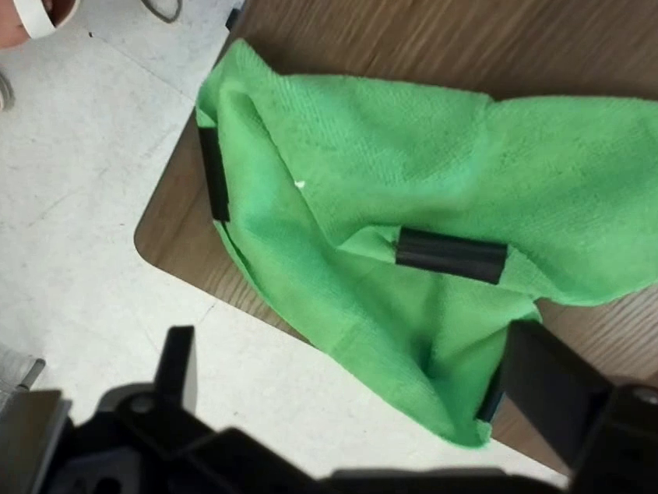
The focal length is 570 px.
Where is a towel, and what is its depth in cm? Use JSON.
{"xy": [601, 181], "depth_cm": 23.7}
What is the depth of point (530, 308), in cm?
28.3
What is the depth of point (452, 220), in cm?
26.5
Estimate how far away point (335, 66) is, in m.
0.248
